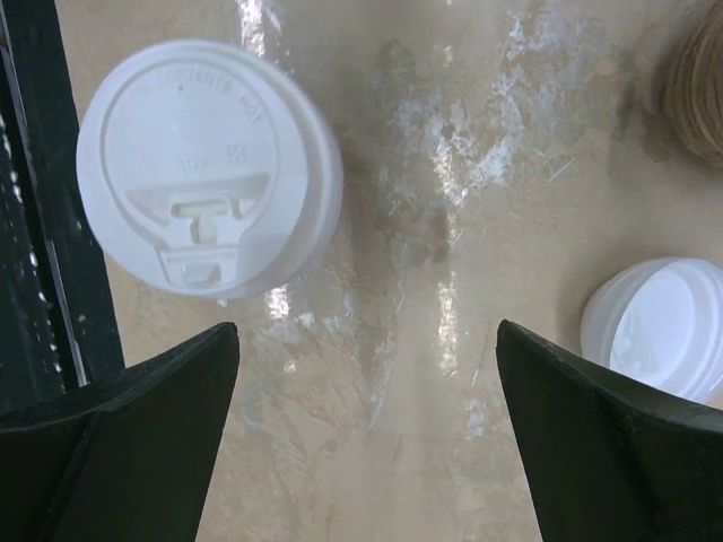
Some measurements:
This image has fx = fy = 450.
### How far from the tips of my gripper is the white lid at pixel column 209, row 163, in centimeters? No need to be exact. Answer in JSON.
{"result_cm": 7}

